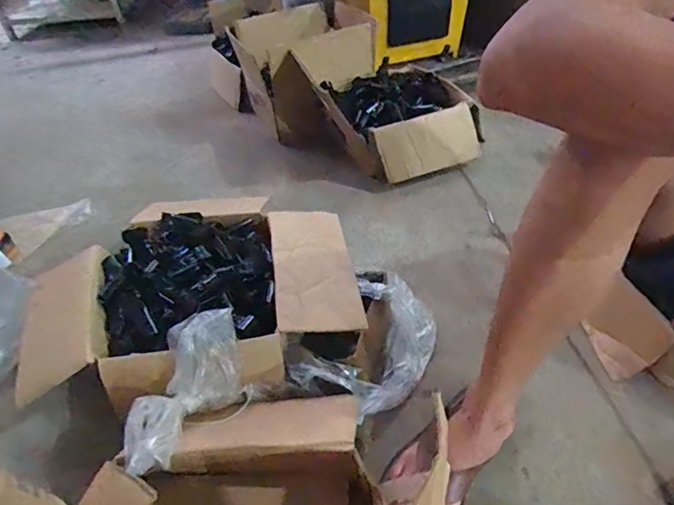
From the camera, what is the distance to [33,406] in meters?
0.83

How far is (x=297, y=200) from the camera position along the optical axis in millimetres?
1255

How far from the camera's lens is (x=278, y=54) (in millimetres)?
1324

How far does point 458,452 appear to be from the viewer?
64.0 centimetres

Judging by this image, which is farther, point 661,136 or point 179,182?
point 179,182

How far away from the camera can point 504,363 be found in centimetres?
59.6

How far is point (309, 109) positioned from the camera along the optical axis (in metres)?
1.46

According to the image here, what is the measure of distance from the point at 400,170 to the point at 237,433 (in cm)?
78.0

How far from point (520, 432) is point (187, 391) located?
493 millimetres

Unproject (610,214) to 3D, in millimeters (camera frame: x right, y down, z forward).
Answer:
(243, -33, 442)

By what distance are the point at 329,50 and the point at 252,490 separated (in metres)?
1.11

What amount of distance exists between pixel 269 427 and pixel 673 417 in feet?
1.96

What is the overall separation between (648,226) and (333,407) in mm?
453

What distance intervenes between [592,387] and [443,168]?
2.099 feet

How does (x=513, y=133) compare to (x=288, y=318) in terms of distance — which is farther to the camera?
(x=513, y=133)

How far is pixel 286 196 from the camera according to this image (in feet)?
4.25

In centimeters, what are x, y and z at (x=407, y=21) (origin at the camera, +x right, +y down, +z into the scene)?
(21.5, -70.1, 151.4)

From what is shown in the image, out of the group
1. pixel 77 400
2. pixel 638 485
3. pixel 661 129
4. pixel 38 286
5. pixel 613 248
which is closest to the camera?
pixel 661 129

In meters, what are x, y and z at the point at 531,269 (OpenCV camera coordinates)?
(0.198, 0.017, 0.509)

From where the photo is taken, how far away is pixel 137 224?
101.3 centimetres

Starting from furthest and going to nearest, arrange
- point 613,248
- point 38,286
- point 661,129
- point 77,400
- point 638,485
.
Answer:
1. point 38,286
2. point 77,400
3. point 638,485
4. point 613,248
5. point 661,129

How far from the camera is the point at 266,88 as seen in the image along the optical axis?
56.97 inches

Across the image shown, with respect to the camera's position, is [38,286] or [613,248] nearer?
[613,248]
